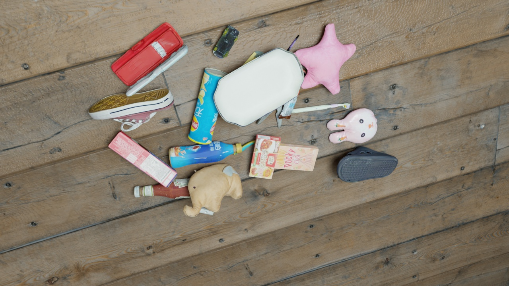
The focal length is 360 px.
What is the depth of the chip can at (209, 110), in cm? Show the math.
Edges: (217, 69), (199, 144)
Real size across the view ≈ 22.1 cm
Size in the image = √((217 − 199)² + (144 − 69)²) = 77 px
Distance from the camera = focal length × real size / size in the image = 360 × 22.1 / 77 = 103.3 cm
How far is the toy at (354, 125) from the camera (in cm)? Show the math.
Edges: (328, 138), (376, 118)
Real size across the view ≈ 16.7 cm
Size in the image = √((376 − 328)² + (138 − 118)²) = 52 px
Distance from the camera = focal length × real size / size in the image = 360 × 16.7 / 52 = 115.6 cm
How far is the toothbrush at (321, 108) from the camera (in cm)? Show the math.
Edges: (292, 110), (350, 105)
Real size across the view ≈ 18.0 cm
Size in the image = √((350 − 292)² + (110 − 105)²) = 58 px
Distance from the camera = focal length × real size / size in the image = 360 × 18.0 / 58 = 111.7 cm
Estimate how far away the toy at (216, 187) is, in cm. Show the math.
Edges: (188, 189), (242, 189)
Real size across the view ≈ 16.6 cm
Size in the image = 242 − 188 = 54 px
Distance from the camera = focal length × real size / size in the image = 360 × 16.6 / 54 = 110.7 cm
